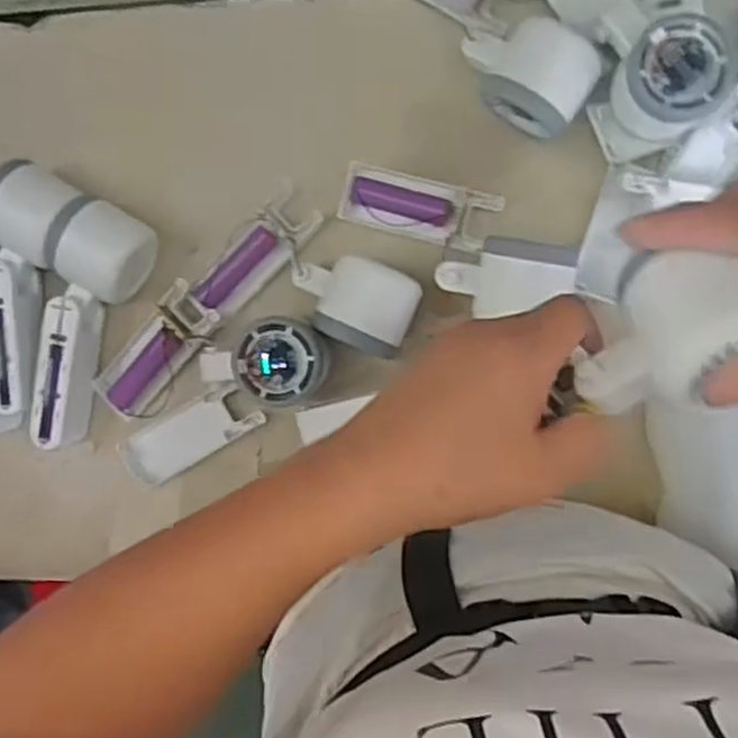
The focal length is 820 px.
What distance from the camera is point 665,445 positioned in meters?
0.528

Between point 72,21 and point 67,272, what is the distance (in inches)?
6.96

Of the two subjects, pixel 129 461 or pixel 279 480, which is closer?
pixel 279 480

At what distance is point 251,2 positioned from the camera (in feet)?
1.814

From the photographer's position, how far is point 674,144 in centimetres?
50.1

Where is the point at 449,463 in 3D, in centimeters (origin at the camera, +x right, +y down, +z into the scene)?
(2.9, 3.4, 29.2)

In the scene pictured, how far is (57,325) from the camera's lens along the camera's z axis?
1.788 feet

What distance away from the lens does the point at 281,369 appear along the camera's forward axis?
51.8cm

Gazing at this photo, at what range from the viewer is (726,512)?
20.99 inches

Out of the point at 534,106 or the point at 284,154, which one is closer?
the point at 534,106

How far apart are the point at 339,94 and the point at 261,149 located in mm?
65

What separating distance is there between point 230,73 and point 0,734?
42.9 centimetres

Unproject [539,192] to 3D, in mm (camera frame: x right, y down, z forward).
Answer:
(111, -114, 532)

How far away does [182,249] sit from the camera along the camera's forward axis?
1.877ft

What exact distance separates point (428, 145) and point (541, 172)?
79mm

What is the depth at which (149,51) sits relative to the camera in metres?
0.560

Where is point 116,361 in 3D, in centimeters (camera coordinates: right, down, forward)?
(-17.8, -0.5, 57.8)

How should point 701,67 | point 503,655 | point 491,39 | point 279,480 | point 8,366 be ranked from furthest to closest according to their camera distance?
1. point 8,366
2. point 491,39
3. point 701,67
4. point 279,480
5. point 503,655

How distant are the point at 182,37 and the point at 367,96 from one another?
13.1cm

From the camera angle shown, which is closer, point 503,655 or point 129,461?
point 503,655

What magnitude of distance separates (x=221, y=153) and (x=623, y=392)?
1.184ft

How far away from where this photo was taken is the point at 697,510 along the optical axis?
536 millimetres

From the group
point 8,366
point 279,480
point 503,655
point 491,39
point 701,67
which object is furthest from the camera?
point 8,366
